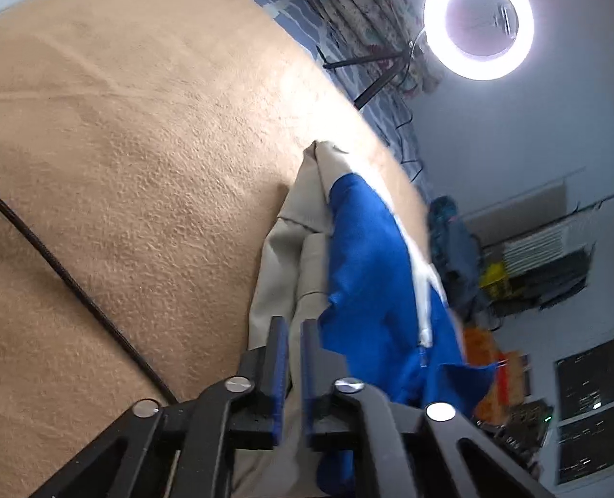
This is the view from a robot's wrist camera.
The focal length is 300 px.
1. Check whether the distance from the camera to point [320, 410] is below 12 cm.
Yep
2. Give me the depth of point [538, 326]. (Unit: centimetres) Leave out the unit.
269.5
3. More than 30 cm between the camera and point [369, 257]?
Nope
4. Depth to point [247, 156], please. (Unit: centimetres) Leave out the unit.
23.1
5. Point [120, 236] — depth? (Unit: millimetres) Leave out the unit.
132
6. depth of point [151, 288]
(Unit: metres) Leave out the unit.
0.138
